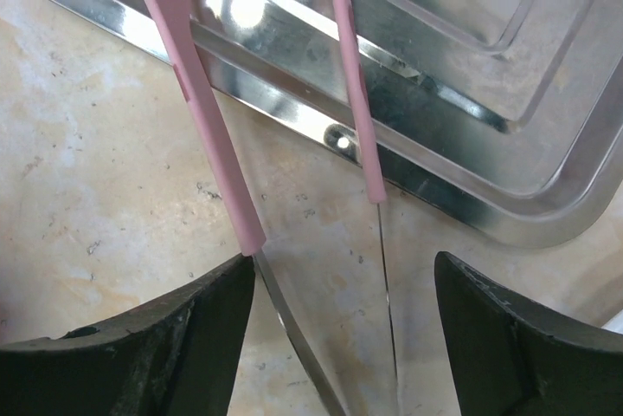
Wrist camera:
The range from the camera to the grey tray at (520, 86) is 15.3 cm.
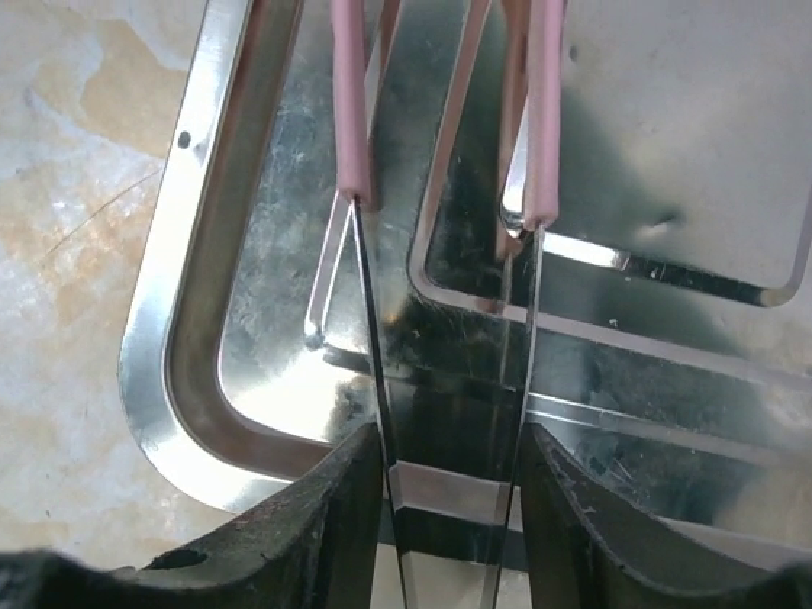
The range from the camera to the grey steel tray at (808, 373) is 18.0 cm.
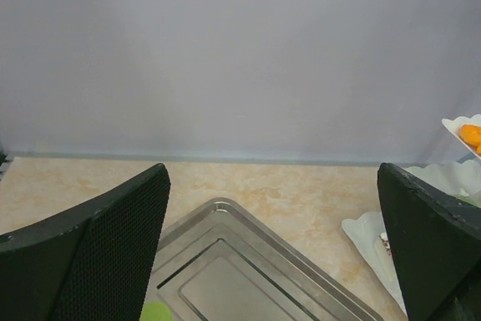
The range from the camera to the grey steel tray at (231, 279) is 52.5 cm.
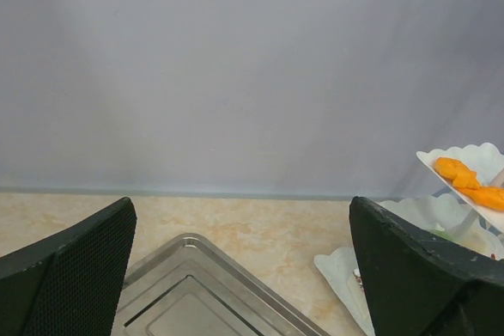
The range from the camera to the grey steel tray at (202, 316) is 52.6 cm.
